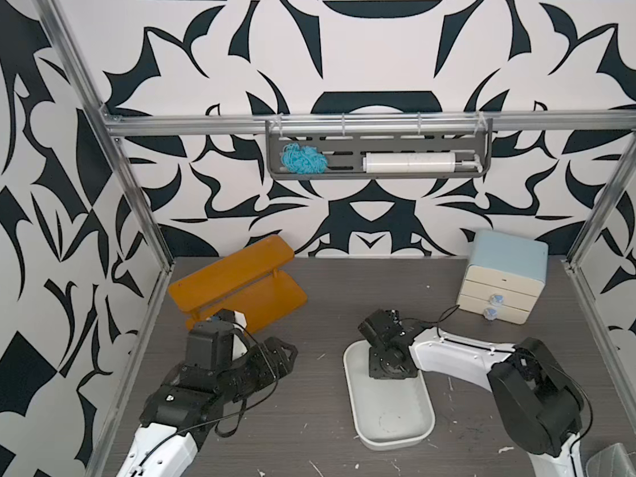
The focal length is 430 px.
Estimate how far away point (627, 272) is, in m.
1.048
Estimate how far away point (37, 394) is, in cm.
77.0
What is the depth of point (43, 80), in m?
0.781
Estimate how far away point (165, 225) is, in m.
1.167
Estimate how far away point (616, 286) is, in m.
1.094
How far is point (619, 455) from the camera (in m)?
0.794
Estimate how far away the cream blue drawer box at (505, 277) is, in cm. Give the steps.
True span ≈ 21.0 cm
Edge pixels: (495, 319), (515, 235)
Apparent span = √((515 − 495)² + (319 − 235)²) = 86 px
Depth = focal length × true span / apparent span = 430 × 21.0 / 86 = 105.0 cm
